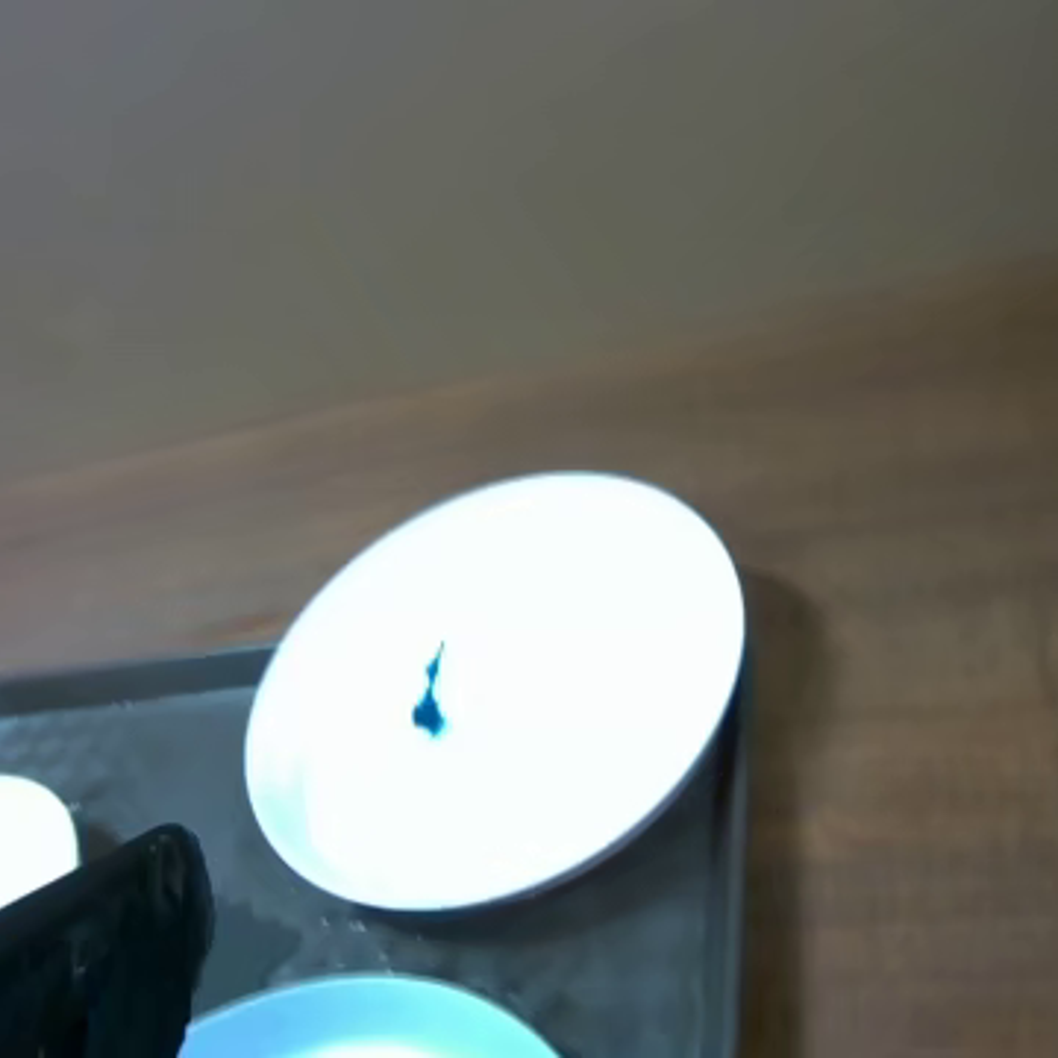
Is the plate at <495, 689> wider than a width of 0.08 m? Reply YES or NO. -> YES
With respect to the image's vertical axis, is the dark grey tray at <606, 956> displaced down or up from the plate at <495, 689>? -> down
